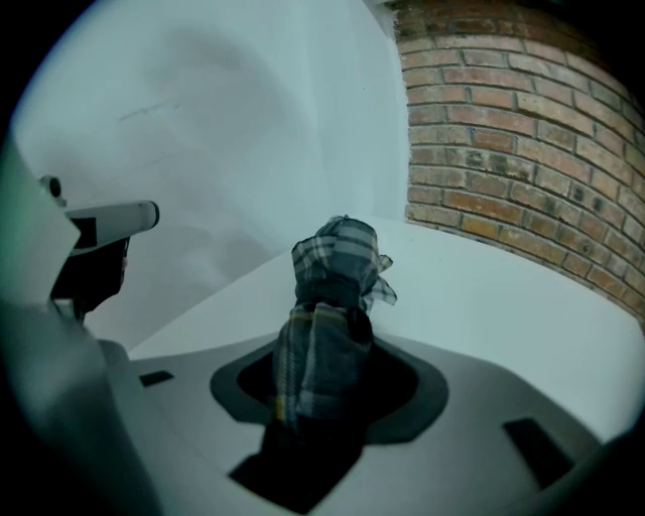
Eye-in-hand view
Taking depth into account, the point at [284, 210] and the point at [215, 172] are 17.0 cm apart.
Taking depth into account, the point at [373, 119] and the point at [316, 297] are 36.8 cm apart.
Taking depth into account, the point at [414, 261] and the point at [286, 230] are 29.1 cm apart.
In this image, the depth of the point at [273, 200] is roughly 31.8 cm.
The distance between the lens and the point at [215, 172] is 21.4 cm.
